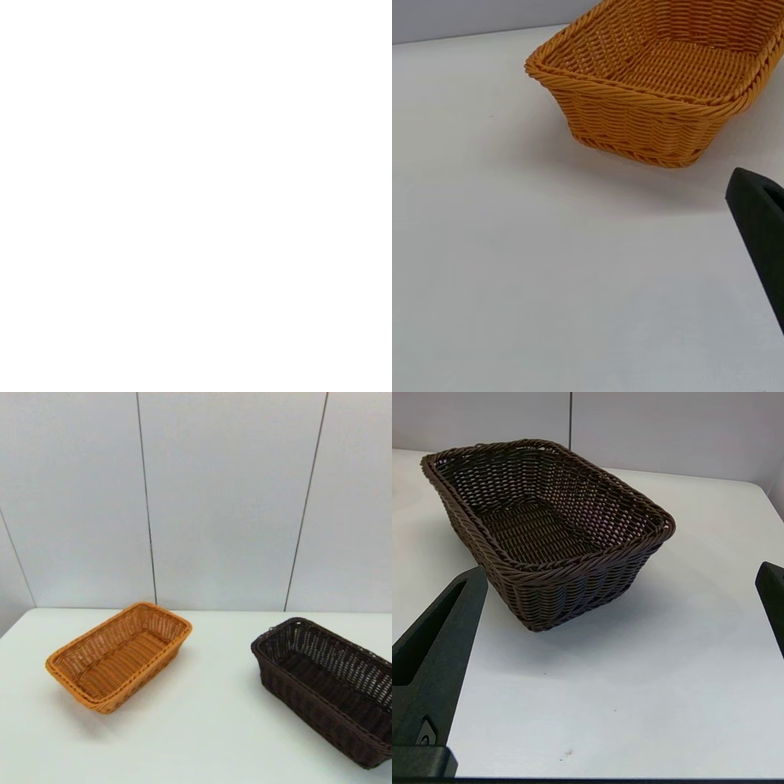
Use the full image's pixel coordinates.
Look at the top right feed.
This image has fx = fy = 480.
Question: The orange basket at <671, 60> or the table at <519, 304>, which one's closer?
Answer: The table

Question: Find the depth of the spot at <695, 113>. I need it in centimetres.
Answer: 37.5 centimetres

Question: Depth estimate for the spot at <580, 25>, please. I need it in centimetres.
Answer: 48.9 centimetres

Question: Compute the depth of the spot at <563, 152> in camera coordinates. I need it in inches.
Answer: 18.9 inches

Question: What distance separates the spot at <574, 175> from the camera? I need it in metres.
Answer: 0.453 metres

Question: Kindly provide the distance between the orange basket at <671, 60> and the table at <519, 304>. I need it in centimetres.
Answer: 37.2 centimetres

